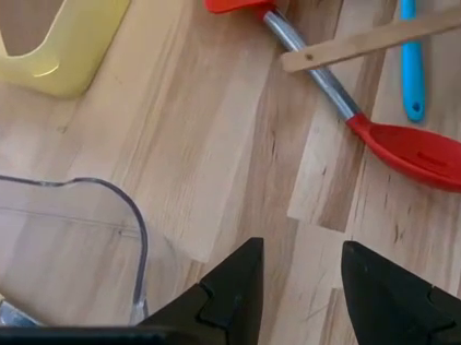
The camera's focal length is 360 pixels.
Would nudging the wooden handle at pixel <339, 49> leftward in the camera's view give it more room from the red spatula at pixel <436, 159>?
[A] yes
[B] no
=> [A] yes
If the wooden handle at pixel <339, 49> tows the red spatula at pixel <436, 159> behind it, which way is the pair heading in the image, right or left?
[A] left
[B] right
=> [A] left
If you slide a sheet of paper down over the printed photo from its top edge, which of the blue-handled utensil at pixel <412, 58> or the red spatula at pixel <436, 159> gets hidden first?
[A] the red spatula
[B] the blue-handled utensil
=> [B] the blue-handled utensil
